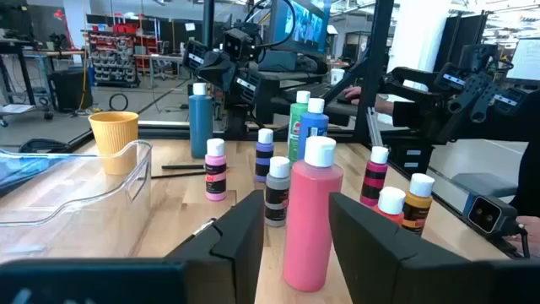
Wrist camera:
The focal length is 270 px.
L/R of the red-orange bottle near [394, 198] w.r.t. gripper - Right
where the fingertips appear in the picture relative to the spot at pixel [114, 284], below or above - Above
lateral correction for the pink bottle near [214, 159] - Left
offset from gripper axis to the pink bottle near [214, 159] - Left: 10cm, down: 10cm
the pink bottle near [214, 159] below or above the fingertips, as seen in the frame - Above
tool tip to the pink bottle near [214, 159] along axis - 31cm
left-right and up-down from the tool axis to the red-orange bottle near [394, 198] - Right: 12cm, down: 9cm
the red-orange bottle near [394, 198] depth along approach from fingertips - 17cm
